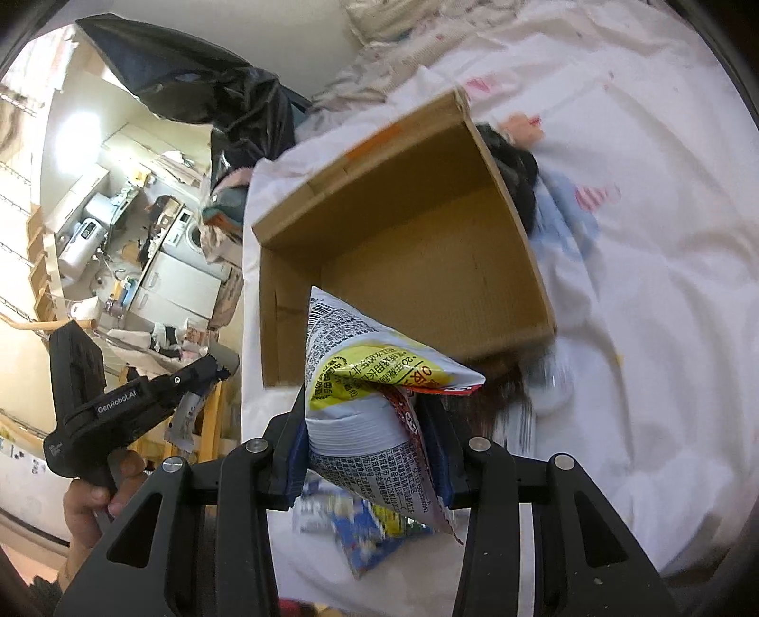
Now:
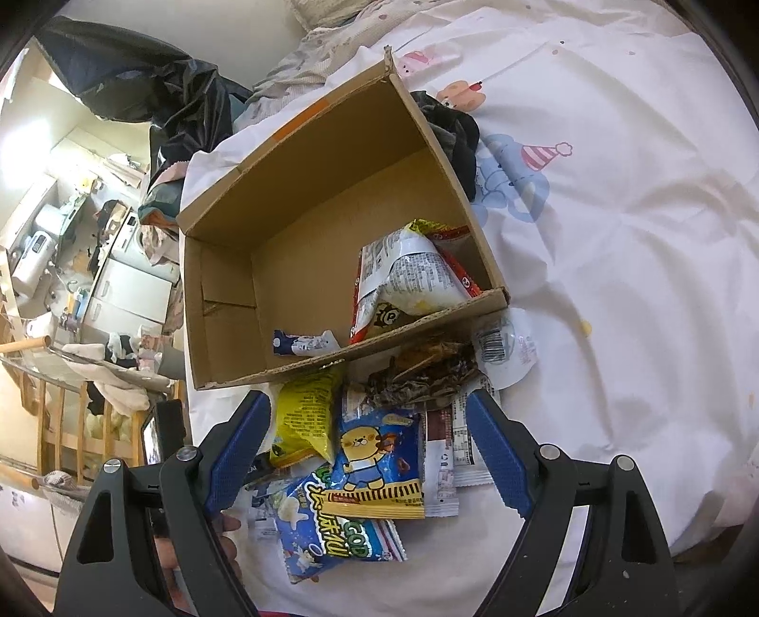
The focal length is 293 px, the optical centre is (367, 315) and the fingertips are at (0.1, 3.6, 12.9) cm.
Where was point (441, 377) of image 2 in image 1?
[490, 395]
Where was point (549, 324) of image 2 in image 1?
[588, 354]
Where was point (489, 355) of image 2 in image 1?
[533, 381]
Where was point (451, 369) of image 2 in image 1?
[500, 389]
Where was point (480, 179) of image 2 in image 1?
[537, 215]
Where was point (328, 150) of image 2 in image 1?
[404, 182]
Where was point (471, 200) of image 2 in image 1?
[529, 237]
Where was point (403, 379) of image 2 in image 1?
[457, 394]
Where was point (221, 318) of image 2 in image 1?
[292, 324]
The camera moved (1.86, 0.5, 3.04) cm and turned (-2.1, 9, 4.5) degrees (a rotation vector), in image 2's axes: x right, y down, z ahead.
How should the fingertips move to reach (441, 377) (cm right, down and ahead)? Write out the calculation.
Match in image 1: (490, 395)
Lens distortion: small
With the camera's turn undone = (490, 395) rotated by (2.1, -9, -4.5) degrees = (443, 372)
Parallax in y = 372 - 377 = -5 px, too small to triangulate
Depth by eye ≈ 19.1 cm
Right of the camera ≈ 5.0 cm
Down from the camera ≈ 4.2 cm
Offset = (right, down, depth) - fingertips = (5.0, 4.2, 19.1) - (0.1, 3.6, 12.9) = (4.9, 0.6, 6.2) cm
Between the fingers? no
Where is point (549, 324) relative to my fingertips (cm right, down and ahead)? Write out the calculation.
Match in image 1: (588, 354)
Lens distortion: too large to triangulate
Depth by eye ≈ 17.2 cm
Right of the camera ≈ 12.4 cm
Down from the camera ≈ 0.6 cm
Offset = (right, down, depth) - fingertips = (12.4, 0.6, 17.2) - (0.1, 3.6, 12.9) = (12.3, -3.0, 4.3) cm
Between the fingers? no
